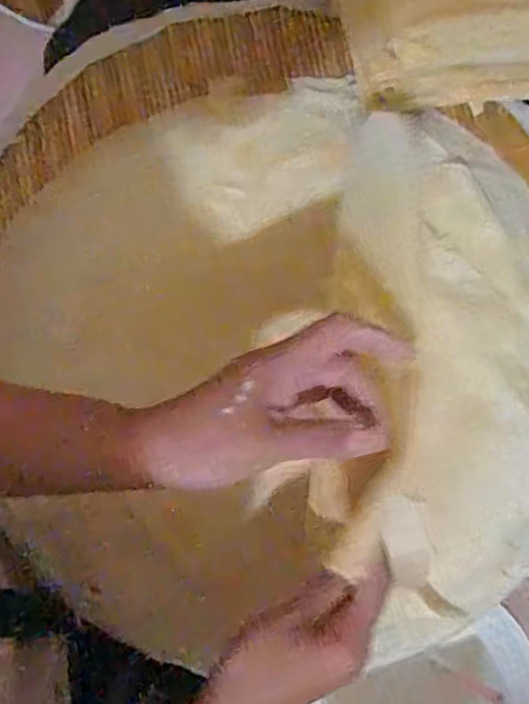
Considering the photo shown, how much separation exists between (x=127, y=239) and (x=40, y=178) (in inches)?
3.68

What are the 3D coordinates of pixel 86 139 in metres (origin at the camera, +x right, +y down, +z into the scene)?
(-0.156, -0.189, 0.582)

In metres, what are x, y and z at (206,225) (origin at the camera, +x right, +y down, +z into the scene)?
(-0.050, -0.112, 0.575)

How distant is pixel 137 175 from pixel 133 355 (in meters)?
0.16

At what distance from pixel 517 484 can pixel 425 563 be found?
0.09 metres

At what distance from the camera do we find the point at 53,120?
0.58 m

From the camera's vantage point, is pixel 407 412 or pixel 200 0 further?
pixel 200 0

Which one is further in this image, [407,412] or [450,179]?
[450,179]

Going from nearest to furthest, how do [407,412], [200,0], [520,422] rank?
[407,412] < [520,422] < [200,0]

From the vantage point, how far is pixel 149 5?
58.9 centimetres

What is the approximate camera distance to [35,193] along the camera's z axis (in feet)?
1.90

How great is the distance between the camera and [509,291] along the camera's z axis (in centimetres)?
55.3

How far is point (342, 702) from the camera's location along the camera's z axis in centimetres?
121.4

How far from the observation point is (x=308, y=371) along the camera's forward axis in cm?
37.5

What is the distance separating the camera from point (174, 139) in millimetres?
585

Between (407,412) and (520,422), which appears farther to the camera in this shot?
(520,422)

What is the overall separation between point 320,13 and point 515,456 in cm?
40.8

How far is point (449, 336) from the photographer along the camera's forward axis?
55.8 cm

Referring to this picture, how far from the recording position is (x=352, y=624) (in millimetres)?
421

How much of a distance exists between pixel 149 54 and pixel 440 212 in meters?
0.29

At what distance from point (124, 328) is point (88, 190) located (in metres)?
0.12

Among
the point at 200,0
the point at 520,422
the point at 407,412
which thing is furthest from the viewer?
the point at 200,0

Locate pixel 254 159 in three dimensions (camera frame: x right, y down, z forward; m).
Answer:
(-0.009, -0.170, 0.576)
